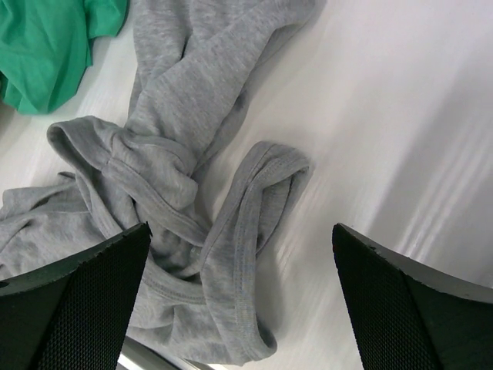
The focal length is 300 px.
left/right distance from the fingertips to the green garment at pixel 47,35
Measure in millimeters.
161 mm left.
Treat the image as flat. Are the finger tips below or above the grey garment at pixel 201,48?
The finger tips appear below the grey garment at pixel 201,48 in the image.
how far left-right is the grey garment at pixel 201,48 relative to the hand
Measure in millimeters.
It comes to 27 mm left.
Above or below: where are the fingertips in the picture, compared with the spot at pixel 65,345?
The fingertips appear above the spot at pixel 65,345 in the picture.
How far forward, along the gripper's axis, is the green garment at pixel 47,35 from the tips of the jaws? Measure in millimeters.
Roughly 176 mm ahead of the tips.
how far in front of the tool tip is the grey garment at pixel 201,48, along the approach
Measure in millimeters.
I'd say 129 mm.
